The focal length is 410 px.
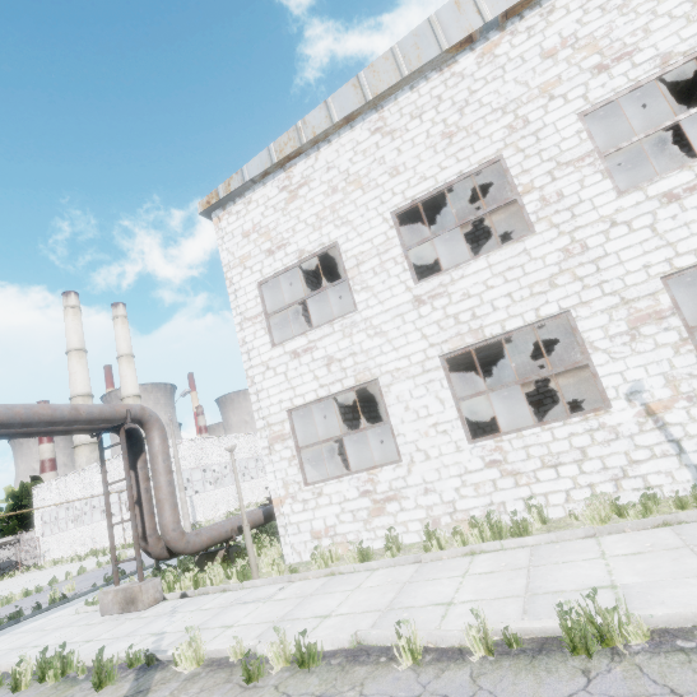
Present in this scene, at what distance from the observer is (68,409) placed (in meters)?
10.1

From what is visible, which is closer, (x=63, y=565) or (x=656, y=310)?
(x=656, y=310)

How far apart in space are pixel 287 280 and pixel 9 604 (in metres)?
19.4

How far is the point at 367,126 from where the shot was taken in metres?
11.3

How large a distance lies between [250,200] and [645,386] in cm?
1143

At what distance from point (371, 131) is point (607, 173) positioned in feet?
19.3

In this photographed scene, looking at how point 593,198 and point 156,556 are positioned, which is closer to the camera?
point 593,198

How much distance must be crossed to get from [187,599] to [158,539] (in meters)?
2.81

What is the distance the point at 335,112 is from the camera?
450 inches

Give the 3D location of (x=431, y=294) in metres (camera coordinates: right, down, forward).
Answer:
(2.00, -1.30, 9.91)

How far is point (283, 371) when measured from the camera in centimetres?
1155

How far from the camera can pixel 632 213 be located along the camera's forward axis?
8.29 m

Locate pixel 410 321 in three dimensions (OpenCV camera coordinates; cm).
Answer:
(153, -66, 1006)

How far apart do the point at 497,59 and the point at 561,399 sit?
40.5ft

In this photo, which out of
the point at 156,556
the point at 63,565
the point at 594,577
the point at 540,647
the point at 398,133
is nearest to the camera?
the point at 540,647

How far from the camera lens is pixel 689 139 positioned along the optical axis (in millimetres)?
15836

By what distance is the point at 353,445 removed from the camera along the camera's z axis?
1604cm

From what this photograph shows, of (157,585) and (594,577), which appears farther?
(157,585)

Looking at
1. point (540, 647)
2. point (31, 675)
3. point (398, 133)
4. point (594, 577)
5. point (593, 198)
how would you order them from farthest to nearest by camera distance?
1. point (398, 133)
2. point (593, 198)
3. point (31, 675)
4. point (594, 577)
5. point (540, 647)

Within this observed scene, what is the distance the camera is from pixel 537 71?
372 inches

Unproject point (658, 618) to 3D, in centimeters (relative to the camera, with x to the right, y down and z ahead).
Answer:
(285, 248, 377)

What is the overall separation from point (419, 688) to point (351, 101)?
12449 millimetres

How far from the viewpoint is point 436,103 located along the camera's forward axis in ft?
34.3
